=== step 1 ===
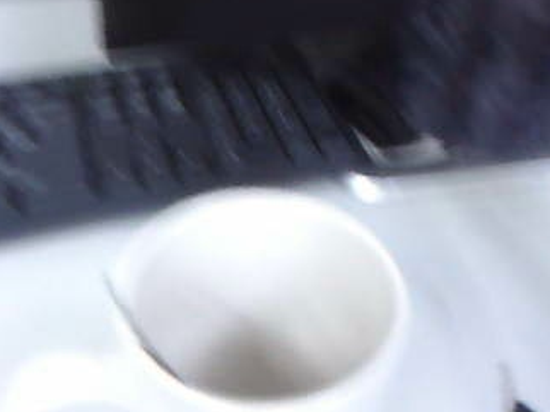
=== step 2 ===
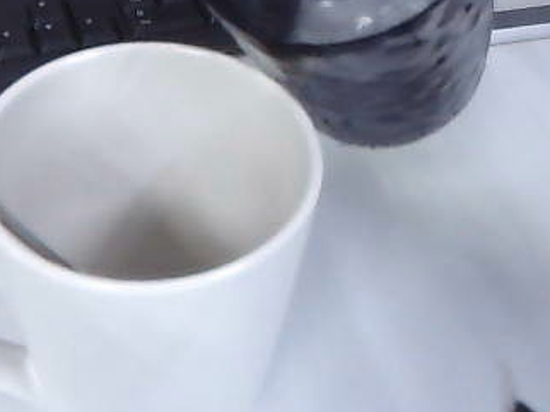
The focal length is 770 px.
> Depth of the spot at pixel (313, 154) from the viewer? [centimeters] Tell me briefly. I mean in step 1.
Depth: 43.3 cm.
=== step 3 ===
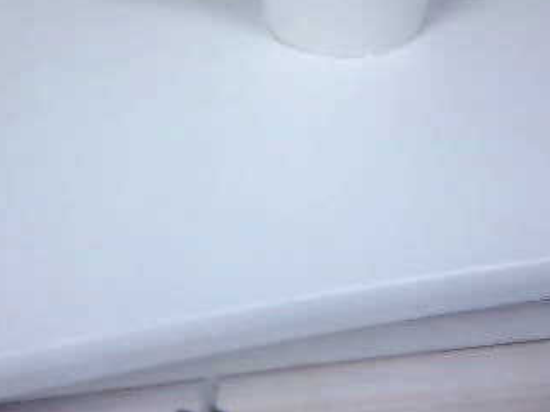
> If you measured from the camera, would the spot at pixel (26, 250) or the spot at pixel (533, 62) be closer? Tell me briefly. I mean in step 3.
the spot at pixel (26, 250)
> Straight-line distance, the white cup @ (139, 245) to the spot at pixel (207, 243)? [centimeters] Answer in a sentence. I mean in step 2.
It's about 2.5 cm.
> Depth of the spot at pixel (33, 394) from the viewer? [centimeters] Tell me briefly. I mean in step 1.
Estimated at 23.4 cm.
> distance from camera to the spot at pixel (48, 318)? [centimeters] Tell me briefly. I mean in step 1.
Roughly 37.5 cm.
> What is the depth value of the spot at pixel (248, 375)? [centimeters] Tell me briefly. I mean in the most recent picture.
Roughly 25.4 cm.
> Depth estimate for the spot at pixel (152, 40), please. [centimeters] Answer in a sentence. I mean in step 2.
It's about 36.6 cm away.
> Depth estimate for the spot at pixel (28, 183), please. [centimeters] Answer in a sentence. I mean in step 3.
I'd say 25.7 cm.
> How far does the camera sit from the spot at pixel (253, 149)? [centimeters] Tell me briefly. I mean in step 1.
Close to 43.3 cm.
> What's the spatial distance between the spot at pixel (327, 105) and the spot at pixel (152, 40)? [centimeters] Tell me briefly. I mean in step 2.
roughly 18.1 cm
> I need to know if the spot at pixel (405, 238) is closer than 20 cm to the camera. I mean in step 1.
No.
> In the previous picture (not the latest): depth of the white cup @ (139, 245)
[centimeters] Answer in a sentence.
The white cup @ (139, 245) sits about 26.7 cm away.
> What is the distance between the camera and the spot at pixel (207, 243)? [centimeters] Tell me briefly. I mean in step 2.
About 25.9 cm from the camera.
